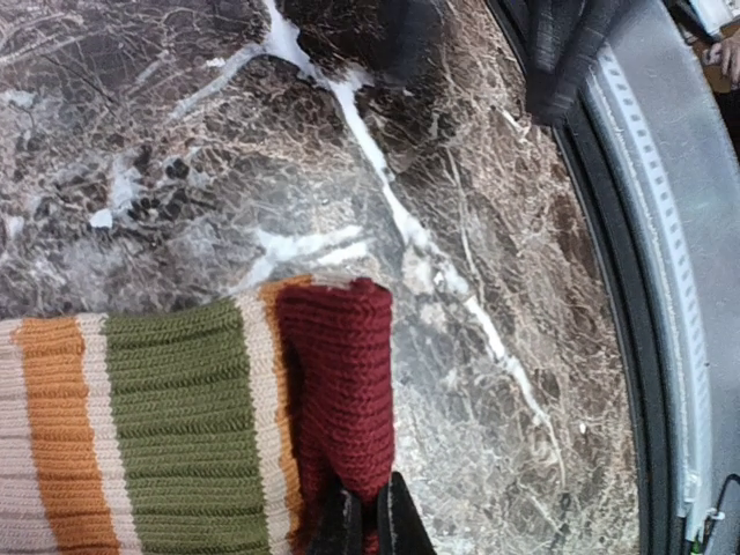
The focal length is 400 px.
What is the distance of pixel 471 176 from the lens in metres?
0.131

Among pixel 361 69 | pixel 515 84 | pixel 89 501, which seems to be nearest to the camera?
pixel 89 501

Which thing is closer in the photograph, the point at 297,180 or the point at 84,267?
the point at 84,267

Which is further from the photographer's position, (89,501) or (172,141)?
(172,141)

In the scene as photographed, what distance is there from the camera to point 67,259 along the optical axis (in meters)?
0.077

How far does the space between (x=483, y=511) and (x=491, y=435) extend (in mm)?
28

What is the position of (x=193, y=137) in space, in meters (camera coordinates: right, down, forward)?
(-0.044, -0.037, 0.094)

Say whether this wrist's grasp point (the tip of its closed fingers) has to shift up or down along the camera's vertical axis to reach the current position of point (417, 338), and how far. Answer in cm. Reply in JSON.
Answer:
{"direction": "up", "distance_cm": 3.7}

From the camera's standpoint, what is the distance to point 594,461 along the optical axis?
0.145m

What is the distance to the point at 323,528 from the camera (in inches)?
2.58

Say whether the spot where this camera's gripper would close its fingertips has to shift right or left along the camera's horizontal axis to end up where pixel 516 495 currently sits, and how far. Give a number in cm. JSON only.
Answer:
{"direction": "right", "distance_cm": 5.5}

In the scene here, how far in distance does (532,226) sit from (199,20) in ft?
0.450

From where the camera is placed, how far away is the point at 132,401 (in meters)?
0.075

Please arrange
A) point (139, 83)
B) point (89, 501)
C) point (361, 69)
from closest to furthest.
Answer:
point (89, 501), point (139, 83), point (361, 69)

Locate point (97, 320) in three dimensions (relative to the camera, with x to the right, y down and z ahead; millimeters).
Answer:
(-59, 9, 75)

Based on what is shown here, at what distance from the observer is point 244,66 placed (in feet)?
0.335

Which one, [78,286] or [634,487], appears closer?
[78,286]

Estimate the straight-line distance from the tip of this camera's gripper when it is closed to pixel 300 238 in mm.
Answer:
68

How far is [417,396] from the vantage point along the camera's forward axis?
111 millimetres

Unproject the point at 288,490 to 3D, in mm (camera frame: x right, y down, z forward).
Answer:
(-17, 50, 84)

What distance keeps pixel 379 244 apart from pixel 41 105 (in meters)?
0.106

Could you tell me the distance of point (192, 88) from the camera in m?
0.095

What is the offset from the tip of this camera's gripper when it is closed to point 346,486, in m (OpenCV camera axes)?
(-0.006, -0.008, -0.012)

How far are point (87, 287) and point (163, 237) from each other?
23 millimetres

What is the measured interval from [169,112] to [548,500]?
0.617 feet

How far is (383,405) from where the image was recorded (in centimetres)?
8.3

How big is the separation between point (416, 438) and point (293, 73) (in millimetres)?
115
